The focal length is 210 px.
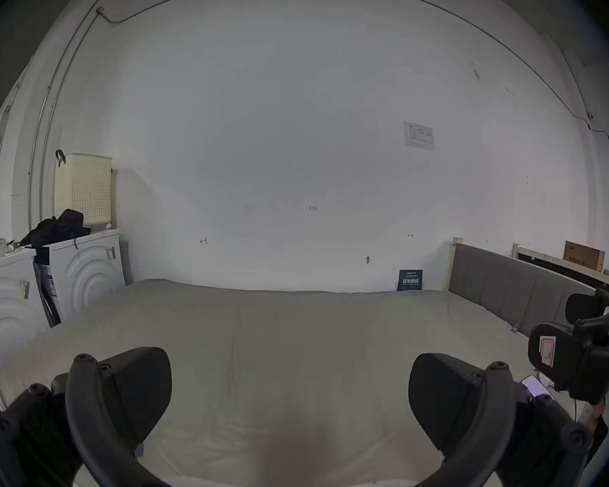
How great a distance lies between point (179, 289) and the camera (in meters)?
1.028

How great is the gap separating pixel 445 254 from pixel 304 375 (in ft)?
4.009

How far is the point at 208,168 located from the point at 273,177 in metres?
0.387

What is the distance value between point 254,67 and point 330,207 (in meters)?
1.011

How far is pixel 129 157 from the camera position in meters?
1.050

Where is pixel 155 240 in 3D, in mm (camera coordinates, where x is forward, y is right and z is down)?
(1148, -948, -27)

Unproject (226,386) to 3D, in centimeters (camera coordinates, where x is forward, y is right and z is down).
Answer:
(43.3, -19.4, 36.2)

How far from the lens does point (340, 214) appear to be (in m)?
1.174

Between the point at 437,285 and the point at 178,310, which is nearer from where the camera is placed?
the point at 178,310

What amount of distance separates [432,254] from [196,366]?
1382 millimetres

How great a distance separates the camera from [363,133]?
43.72 inches

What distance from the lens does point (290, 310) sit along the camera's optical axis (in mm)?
917

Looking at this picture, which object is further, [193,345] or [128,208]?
[128,208]

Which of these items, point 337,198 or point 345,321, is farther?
point 337,198

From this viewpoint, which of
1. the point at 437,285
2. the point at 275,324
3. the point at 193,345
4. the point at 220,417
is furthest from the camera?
the point at 437,285

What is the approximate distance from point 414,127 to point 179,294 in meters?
1.675

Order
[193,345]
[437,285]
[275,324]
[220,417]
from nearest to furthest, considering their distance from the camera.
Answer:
[220,417] → [193,345] → [275,324] → [437,285]

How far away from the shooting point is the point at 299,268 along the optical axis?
3.953 ft

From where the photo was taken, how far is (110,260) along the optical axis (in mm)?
931

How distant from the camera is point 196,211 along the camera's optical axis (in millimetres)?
1135

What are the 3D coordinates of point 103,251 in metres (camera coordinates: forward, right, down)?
(0.869, -1.162, 0.030)

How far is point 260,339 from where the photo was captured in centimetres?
66.6

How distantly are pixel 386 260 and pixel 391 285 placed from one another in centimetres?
16.8
